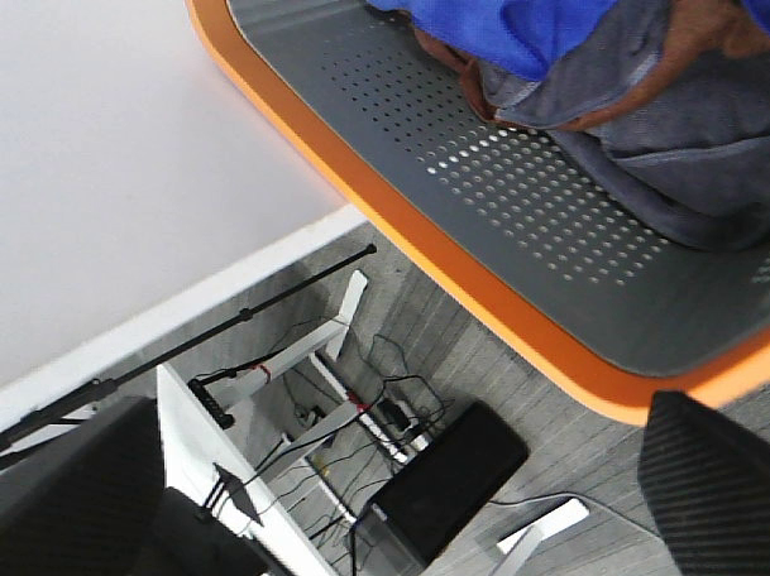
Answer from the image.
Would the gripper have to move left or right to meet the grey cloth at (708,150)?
Right.
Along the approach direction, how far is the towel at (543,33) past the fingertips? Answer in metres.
About 0.272 metres along the axis.
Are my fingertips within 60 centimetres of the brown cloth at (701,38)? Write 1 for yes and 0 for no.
1
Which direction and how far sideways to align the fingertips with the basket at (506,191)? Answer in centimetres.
Roughly 6.8 centimetres to the right.
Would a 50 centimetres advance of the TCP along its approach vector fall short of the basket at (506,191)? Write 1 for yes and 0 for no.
0
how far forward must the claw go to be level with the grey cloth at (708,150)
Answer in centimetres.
That'd be 22.2 centimetres.
